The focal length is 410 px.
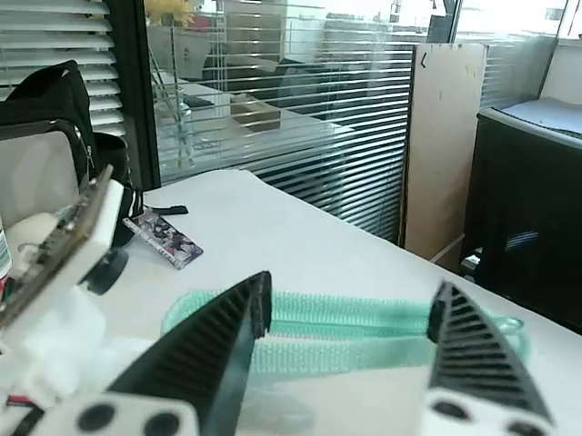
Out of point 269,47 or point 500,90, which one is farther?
point 500,90

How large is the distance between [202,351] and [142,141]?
2.147ft

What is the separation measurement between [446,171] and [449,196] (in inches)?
4.06

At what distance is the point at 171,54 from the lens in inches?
27.22

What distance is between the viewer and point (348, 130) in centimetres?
106.7

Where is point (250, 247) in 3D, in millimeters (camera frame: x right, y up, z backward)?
(-69, -41, -572)

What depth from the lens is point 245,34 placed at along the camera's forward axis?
77.3 centimetres

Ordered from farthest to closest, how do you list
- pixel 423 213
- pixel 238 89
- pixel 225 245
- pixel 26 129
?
pixel 423 213 → pixel 238 89 → pixel 225 245 → pixel 26 129

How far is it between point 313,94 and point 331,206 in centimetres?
31.7

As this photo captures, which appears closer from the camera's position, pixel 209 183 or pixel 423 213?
pixel 209 183

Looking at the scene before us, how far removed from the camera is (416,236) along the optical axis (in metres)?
1.25

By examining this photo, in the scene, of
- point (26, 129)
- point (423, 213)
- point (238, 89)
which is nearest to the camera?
point (26, 129)

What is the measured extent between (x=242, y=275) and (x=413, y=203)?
0.79 metres

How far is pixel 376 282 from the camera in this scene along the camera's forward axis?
0.52m

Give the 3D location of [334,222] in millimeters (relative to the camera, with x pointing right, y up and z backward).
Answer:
(55, -7, -655)

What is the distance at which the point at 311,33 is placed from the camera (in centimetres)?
87.2

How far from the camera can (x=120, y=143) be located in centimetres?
53.6

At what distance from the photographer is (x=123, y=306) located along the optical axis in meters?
0.45

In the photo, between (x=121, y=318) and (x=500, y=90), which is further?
(x=500, y=90)

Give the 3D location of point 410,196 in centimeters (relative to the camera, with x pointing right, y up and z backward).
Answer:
(31.4, 6.2, -116.3)

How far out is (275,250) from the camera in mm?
572

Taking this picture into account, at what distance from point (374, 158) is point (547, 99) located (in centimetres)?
108.7

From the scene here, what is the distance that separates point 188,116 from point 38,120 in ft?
1.17
